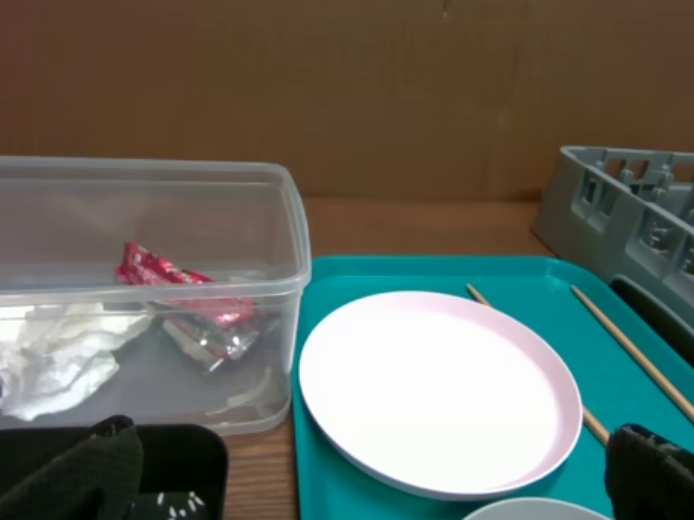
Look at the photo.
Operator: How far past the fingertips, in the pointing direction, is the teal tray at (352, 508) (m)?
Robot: 0.104m
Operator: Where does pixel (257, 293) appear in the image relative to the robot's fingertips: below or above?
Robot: Above
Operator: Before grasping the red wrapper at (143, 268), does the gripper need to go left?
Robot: Yes
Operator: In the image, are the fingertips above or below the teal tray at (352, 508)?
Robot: Above
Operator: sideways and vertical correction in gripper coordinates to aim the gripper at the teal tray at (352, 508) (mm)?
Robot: 12mm left and 154mm down
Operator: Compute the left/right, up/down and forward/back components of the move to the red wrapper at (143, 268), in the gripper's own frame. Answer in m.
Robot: 0.174m left, 0.085m down and 0.253m forward
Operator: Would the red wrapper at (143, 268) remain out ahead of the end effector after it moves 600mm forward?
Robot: No
